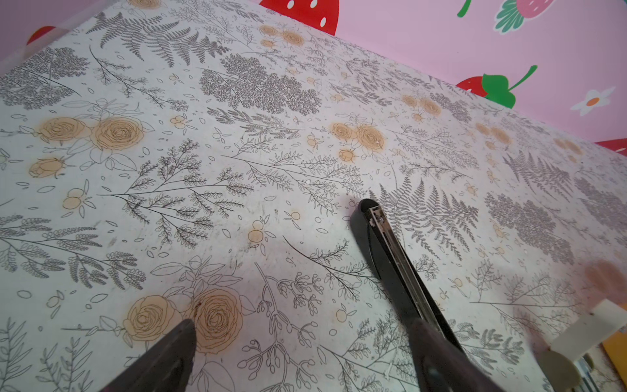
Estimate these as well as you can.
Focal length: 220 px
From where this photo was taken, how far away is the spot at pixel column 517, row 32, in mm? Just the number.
408
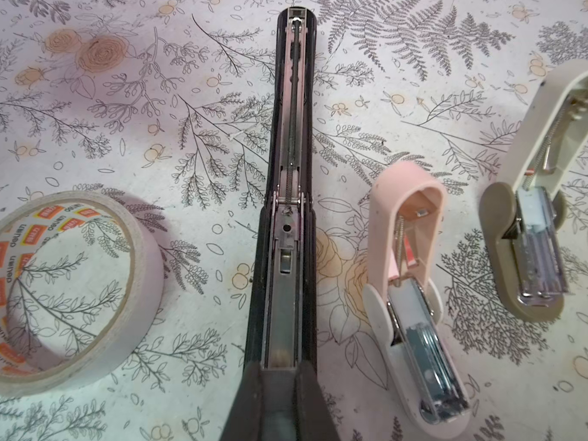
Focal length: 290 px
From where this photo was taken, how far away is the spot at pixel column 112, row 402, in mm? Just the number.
135
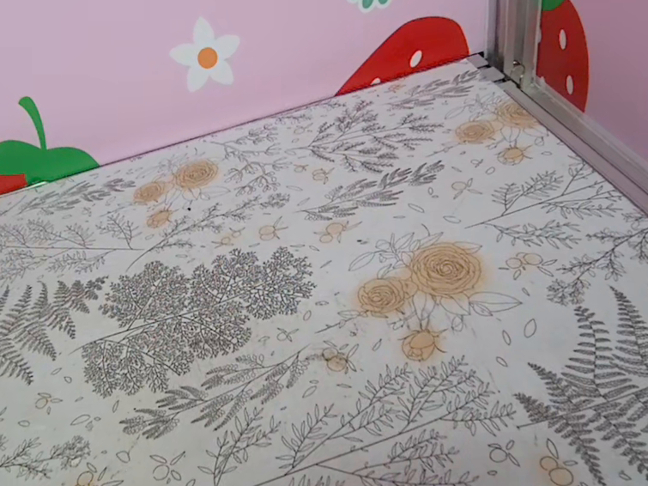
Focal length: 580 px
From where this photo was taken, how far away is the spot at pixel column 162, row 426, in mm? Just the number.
304
